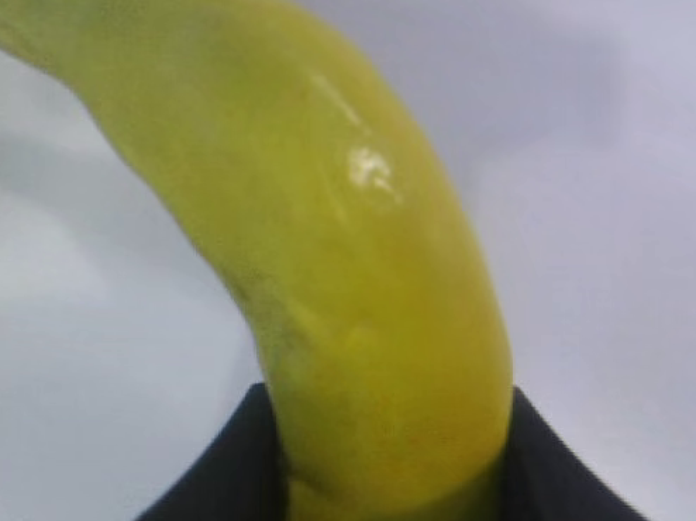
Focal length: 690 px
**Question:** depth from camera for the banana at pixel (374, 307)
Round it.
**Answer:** 9 cm

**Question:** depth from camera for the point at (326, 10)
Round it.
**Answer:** 17 cm

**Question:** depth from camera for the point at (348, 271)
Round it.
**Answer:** 9 cm

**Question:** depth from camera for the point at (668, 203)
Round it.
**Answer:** 17 cm

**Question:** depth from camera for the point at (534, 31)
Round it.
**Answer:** 17 cm

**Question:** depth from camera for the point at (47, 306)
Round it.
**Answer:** 19 cm

